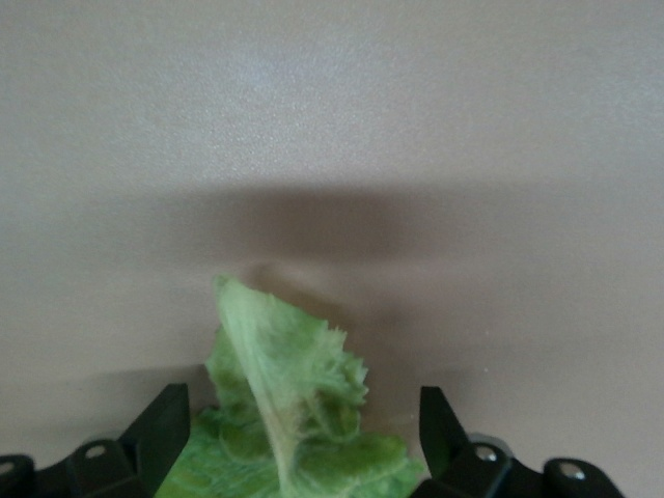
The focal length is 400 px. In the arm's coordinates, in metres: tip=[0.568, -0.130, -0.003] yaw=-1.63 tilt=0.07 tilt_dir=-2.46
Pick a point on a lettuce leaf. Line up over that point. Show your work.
Lettuce leaf: pixel (284, 438)
Where the gripper would land: (307, 396)
Error right in the image ≈ -0.008 m
Error up in the image ≈ -0.005 m
Image right, in the arm's axes = (cos(yaw), sin(yaw)) = (cos(-1.63), sin(-1.63)) = (-0.059, -0.998)
Image up, in the arm's axes = (-sin(yaw), cos(yaw)) = (0.998, -0.059)
Move = error right × image right + error up × image up = -0.008 × (-0.059, -0.998) + (-0.005) × (0.998, -0.059) = (-0.005, 0.008) m
Goal = tip + move = (0.568, -0.130) + (-0.005, 0.008) = (0.563, -0.122) m
Distance to move = √((-0.005)² + 0.008²) = 0.009 m
Lined up to begin with (within 0.02 m)? 0.009 < 0.02, so yes
